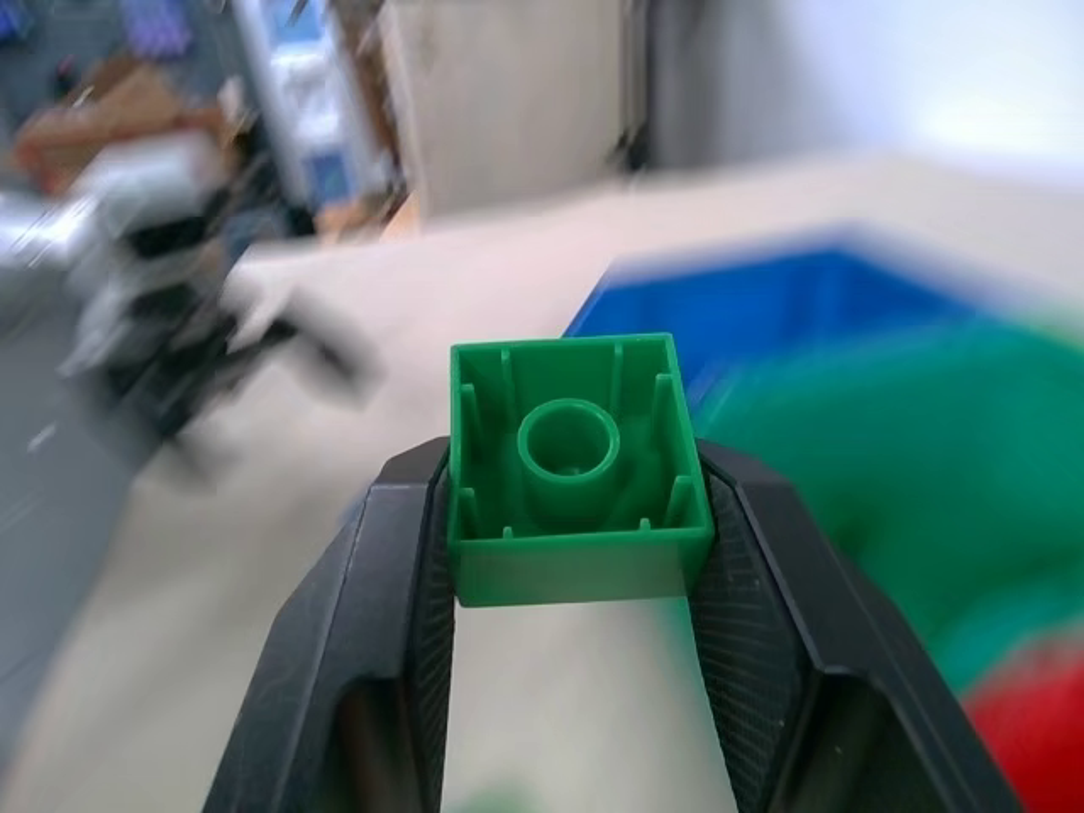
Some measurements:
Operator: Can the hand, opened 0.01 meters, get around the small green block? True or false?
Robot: false
